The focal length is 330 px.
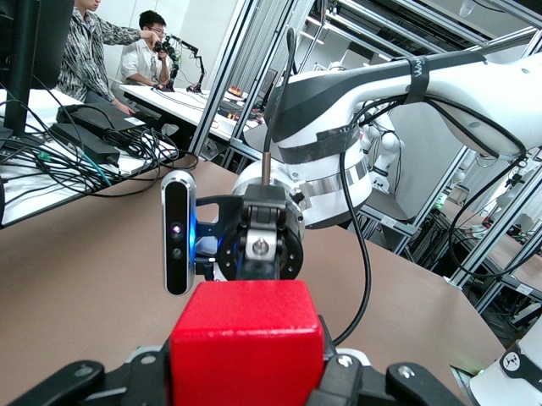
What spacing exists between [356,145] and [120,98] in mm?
2194

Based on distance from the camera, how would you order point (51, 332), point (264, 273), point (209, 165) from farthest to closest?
point (209, 165)
point (51, 332)
point (264, 273)

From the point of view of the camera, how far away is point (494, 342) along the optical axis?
0.995m

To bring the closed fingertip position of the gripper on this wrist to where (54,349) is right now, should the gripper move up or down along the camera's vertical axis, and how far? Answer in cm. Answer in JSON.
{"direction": "down", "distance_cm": 11.7}

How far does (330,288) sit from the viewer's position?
0.849 m

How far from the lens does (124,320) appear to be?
489mm

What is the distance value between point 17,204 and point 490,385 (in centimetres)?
101.7

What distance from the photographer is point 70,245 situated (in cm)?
57.8

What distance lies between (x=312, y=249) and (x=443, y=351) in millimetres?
431

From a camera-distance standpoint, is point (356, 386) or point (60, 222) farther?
point (60, 222)

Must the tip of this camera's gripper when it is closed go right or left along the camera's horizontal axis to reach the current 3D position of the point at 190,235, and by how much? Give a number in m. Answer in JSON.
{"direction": "left", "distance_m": 0.058}

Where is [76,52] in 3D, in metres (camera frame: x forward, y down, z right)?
(1.992, -0.950, -1.207)

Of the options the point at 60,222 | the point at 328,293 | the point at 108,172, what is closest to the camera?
the point at 60,222

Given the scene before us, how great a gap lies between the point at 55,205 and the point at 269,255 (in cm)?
61.9

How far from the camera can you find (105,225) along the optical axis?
0.669 meters

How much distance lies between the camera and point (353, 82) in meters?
0.369

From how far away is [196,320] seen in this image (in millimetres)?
119

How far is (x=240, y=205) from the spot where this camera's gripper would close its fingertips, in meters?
0.128

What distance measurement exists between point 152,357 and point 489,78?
1.416 feet

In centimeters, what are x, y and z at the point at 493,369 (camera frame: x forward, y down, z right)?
(70.4, 35.2, 47.5)

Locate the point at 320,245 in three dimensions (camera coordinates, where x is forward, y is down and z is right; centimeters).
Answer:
(106.8, 12.7, 15.2)

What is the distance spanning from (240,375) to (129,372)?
1.45 inches

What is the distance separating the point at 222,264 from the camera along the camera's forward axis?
0.274 metres

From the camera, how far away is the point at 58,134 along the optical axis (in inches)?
36.20

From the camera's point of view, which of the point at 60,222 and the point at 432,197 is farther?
the point at 432,197

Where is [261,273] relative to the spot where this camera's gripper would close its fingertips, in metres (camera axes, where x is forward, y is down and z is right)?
(0.066, -0.015, 0.002)
